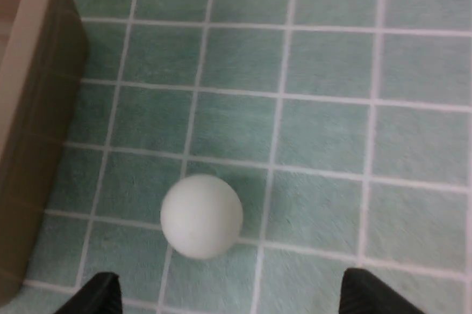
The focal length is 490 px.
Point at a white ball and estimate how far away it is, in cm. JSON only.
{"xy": [200, 205], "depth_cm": 22.4}
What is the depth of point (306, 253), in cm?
24.5
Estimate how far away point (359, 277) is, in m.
0.11
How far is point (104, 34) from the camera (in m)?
0.30
